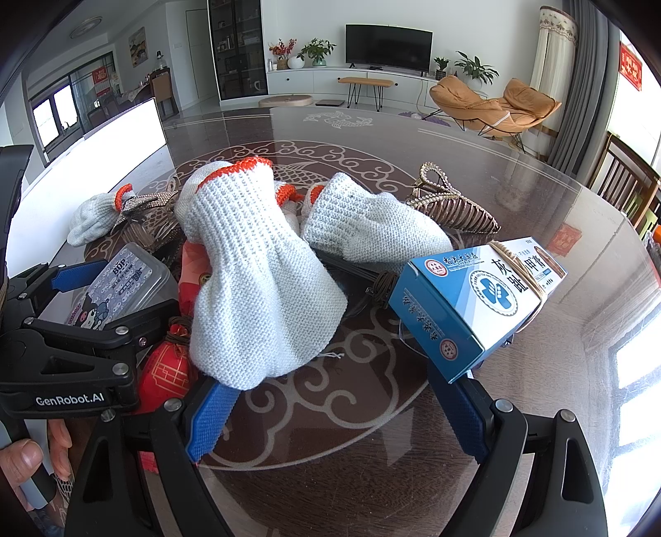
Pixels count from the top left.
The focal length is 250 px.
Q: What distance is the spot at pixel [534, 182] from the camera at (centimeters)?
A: 26.0 cm from the camera.
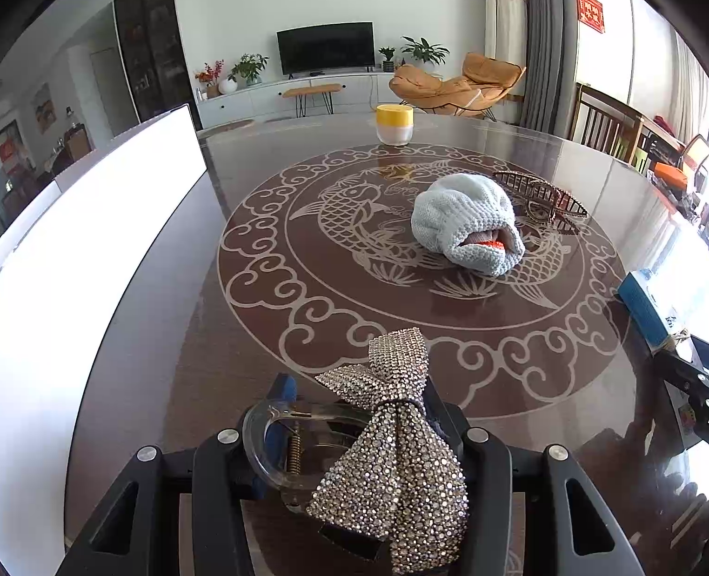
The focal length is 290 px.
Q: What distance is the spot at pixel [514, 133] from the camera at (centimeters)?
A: 41.7 cm from the camera.
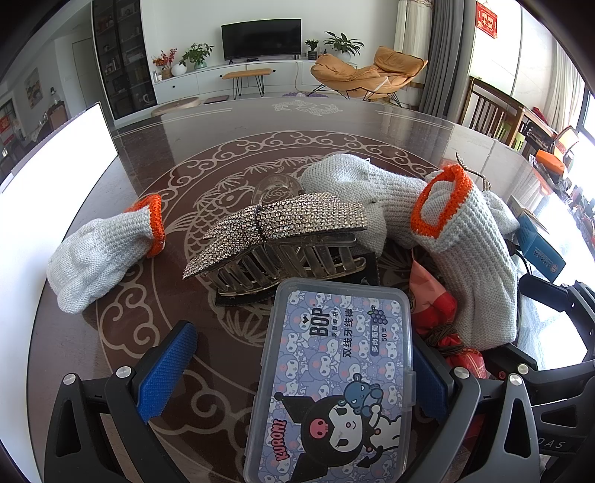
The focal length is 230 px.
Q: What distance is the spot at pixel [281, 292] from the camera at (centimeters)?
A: 9.3 cm from the camera.
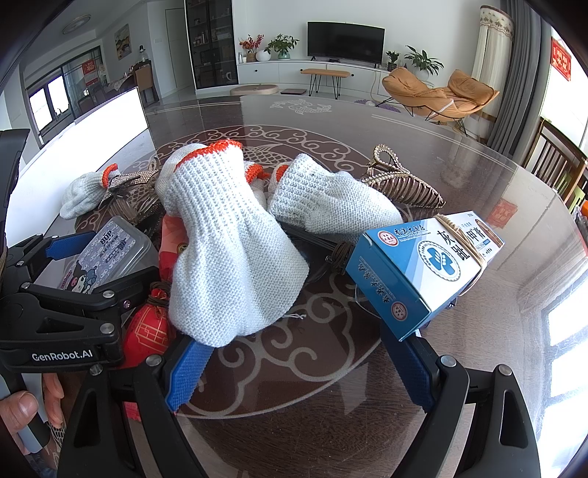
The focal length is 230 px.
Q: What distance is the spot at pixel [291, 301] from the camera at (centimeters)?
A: 9.9 cm from the camera.
